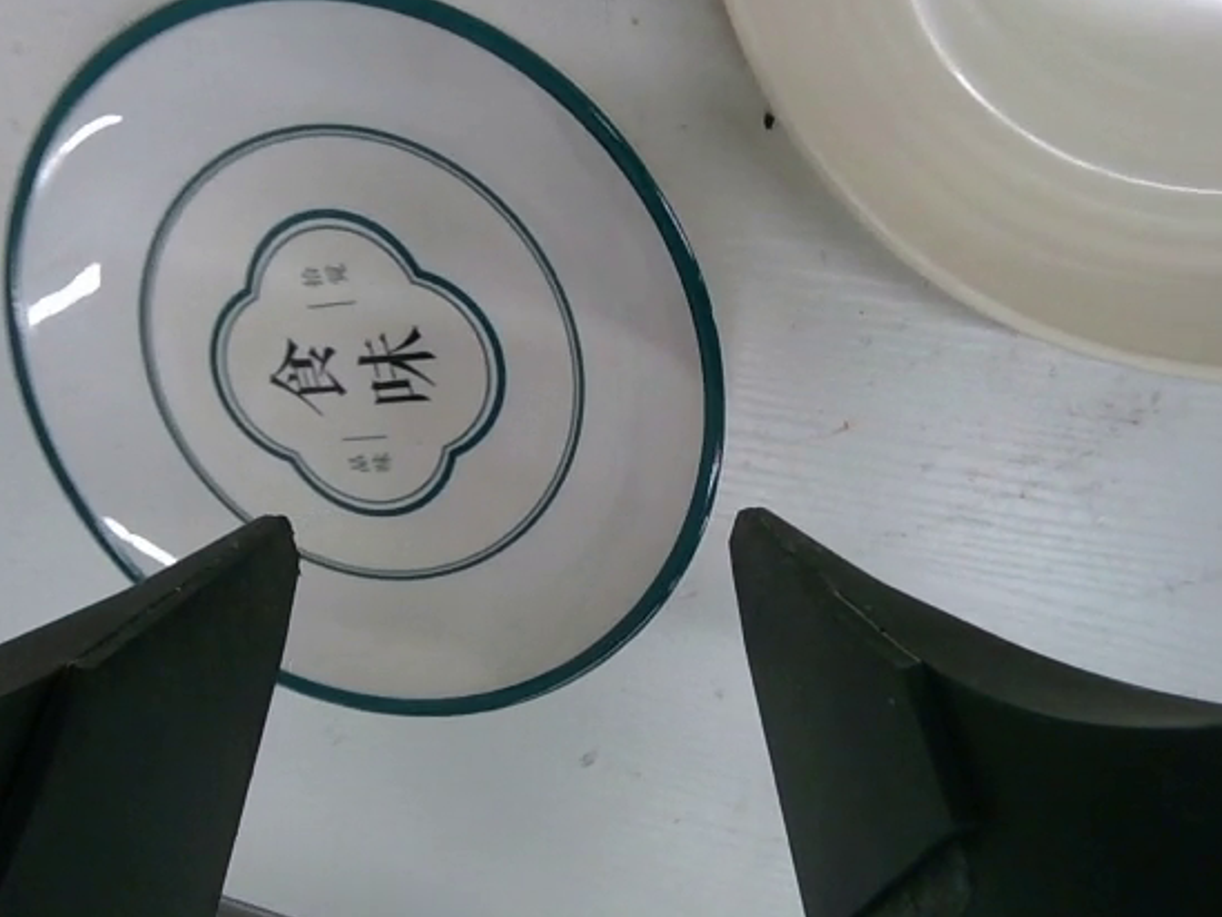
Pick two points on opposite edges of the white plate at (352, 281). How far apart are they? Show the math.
True size ≈ 18.1 cm
Edge pixels: (49, 114), (685, 564)
Size in the image = √((685 - 49)² + (564 - 114)²) = 779 px
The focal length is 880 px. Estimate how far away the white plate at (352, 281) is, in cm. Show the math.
Depth = focal length × true size / size in the image = 880 × 18.1 / 779 = 20.4 cm
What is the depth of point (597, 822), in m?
0.270
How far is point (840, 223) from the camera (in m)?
0.189
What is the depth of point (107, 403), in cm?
23.6
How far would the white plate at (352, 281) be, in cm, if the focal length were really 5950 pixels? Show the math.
Depth = focal length × true size / size in the image = 5950 × 18.1 / 779 = 138.2 cm
